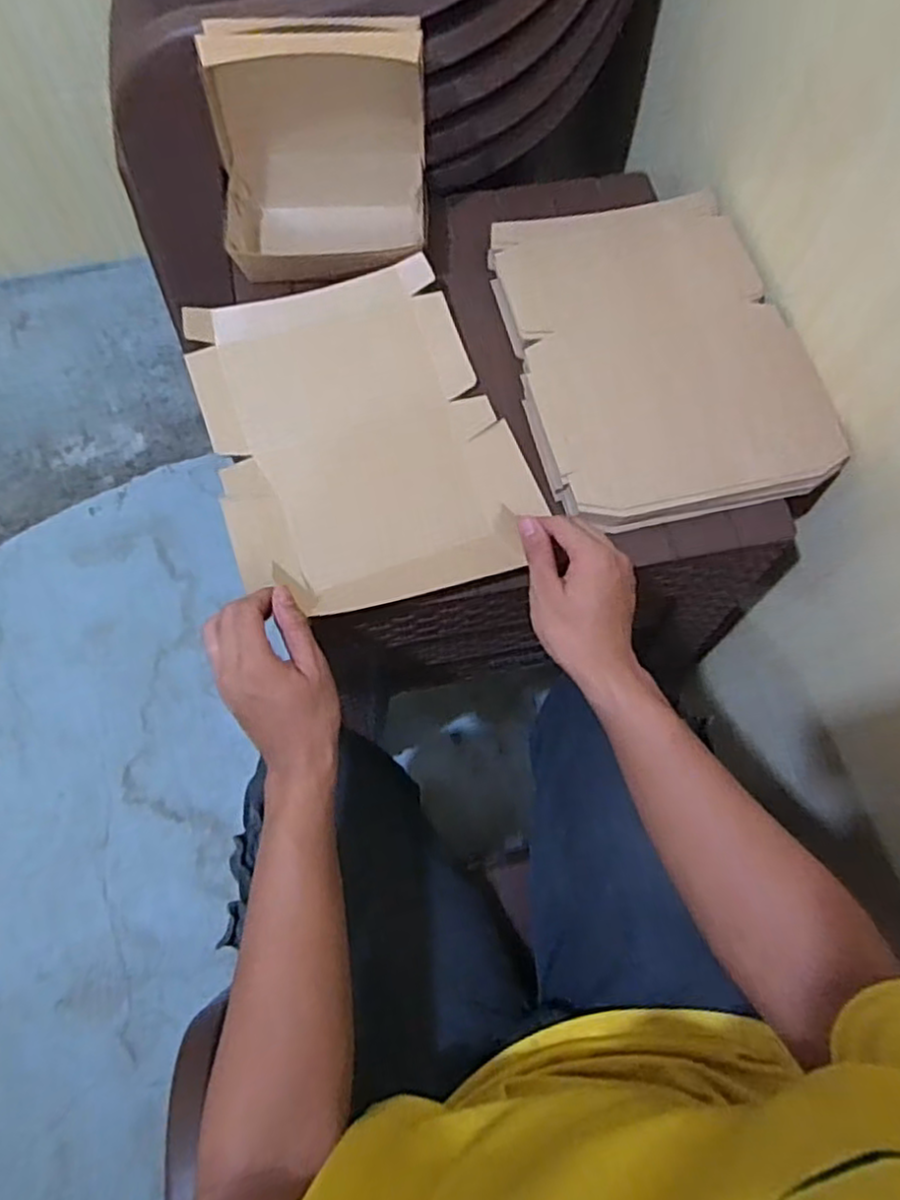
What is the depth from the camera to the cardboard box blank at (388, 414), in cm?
60.7
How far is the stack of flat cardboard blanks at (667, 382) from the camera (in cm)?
64.3
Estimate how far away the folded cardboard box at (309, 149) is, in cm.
63.6
